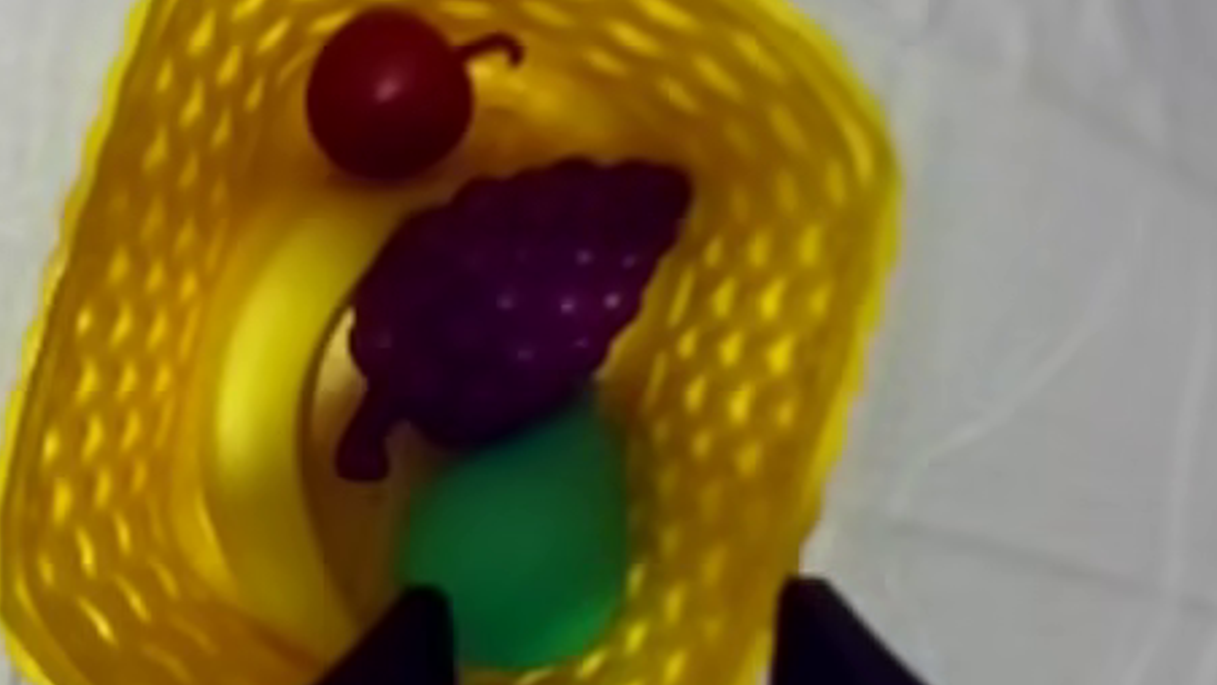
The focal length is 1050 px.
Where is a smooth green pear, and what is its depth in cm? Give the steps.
Pixel: (516, 535)
Edge pixels: (479, 450), (580, 656)
Size in the image = sqrt((580 - 479)**2 + (656 - 450)**2) = 229 px
True size ~ 6.2 cm
Depth = focal length * true size / size in the image = 1050 * 6.2 / 229 = 28.4 cm
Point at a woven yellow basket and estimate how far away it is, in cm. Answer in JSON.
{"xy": [802, 279], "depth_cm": 26.8}
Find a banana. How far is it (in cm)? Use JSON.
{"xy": [268, 386], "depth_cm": 27.5}
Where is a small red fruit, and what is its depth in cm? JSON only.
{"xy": [384, 98], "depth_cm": 25.5}
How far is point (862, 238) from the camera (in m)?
0.244
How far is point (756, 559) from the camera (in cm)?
25.3
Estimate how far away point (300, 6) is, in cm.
23.7
